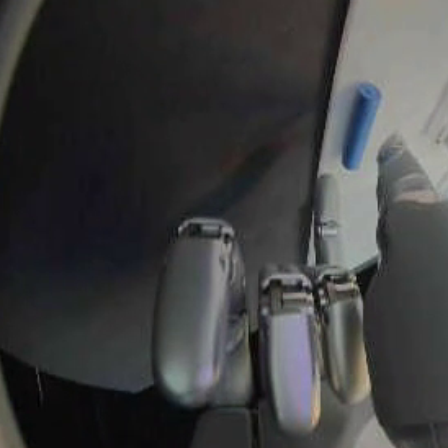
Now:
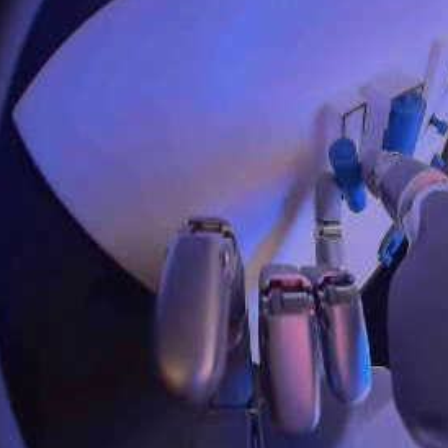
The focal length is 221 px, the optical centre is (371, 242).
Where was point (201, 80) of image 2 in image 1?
[431, 9]
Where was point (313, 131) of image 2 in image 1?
[444, 83]
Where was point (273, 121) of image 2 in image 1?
[436, 60]
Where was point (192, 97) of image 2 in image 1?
[424, 12]
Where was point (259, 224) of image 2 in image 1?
[393, 117]
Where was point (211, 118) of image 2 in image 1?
[422, 31]
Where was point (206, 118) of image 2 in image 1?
[420, 29]
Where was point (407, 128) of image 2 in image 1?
out of view
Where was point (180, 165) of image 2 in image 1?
[397, 38]
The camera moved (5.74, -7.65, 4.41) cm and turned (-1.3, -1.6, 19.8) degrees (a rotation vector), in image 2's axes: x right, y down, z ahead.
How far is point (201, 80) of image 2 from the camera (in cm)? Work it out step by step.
Match in image 1: (431, 9)
Lens distortion: too large to triangulate
Depth: about 5.6 cm
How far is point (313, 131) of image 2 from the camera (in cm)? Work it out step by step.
Match in image 1: (444, 83)
Lens distortion: too large to triangulate
Depth: about 11.4 cm
